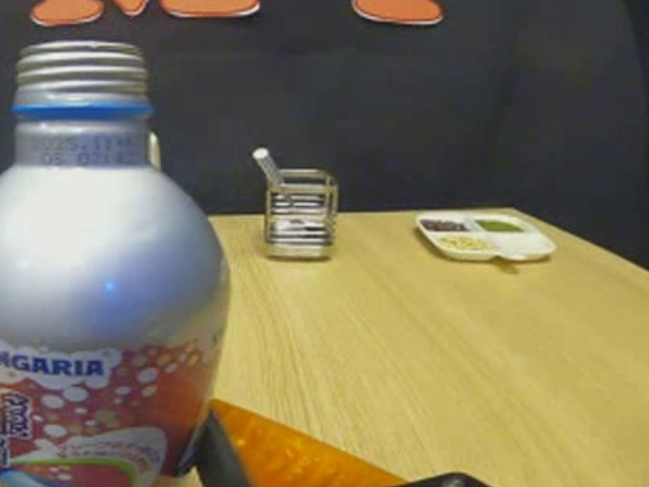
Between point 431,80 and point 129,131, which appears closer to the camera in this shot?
point 129,131

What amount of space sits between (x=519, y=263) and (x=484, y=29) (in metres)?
0.476

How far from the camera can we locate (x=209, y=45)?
28.94 inches

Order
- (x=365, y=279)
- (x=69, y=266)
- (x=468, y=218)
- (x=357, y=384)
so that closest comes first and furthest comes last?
(x=69, y=266)
(x=357, y=384)
(x=365, y=279)
(x=468, y=218)

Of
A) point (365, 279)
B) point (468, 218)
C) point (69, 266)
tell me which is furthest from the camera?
point (468, 218)

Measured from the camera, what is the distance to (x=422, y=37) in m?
0.803

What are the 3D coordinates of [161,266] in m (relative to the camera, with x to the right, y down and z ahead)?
(-0.030, 0.005, 0.091)

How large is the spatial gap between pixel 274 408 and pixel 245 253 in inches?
12.58

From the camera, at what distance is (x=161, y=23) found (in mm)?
706

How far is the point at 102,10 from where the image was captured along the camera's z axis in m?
0.677

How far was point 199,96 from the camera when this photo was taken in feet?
2.483

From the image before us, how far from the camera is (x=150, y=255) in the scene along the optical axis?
9.0 cm

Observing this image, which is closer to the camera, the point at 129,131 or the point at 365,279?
the point at 129,131

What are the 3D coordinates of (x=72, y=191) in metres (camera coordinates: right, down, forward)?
(-0.045, -0.011, 0.086)

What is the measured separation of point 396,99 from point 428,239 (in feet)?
0.924

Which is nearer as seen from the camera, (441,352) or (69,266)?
(69,266)

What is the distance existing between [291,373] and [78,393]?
29.5 cm

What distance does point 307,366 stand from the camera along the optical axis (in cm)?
38.1

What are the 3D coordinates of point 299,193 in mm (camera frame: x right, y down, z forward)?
(-26, -62, 576)

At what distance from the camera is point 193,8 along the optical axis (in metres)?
0.712

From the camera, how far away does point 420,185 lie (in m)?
0.883

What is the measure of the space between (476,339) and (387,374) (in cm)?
10.5

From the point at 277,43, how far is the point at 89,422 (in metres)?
0.774
